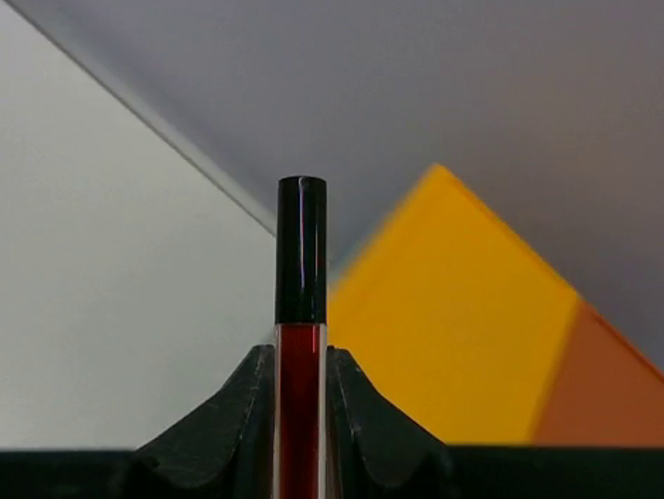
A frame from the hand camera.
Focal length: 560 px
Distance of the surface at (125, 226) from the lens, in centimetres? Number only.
56.0

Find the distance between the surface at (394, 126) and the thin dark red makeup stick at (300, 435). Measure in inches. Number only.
16.5

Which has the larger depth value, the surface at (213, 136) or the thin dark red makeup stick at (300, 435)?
surface at (213, 136)

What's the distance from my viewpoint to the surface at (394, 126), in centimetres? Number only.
51.9

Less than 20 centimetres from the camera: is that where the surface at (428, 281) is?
no

